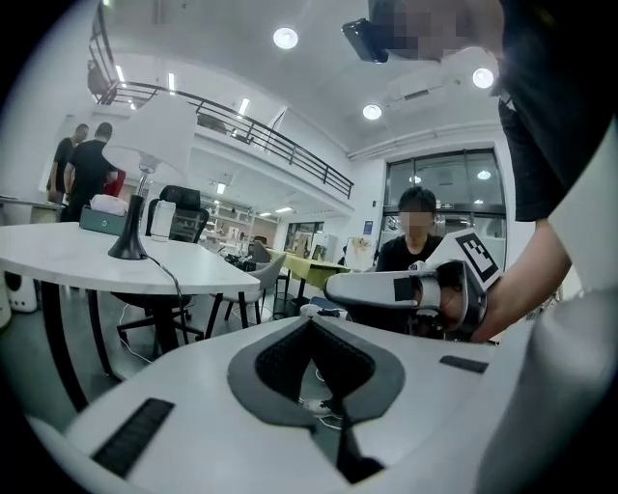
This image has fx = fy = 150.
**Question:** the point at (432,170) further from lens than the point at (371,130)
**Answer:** No

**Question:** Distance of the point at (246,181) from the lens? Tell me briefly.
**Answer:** 3.61 m, roughly.

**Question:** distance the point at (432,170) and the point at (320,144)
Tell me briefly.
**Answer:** Somewhere around 3.49 m.

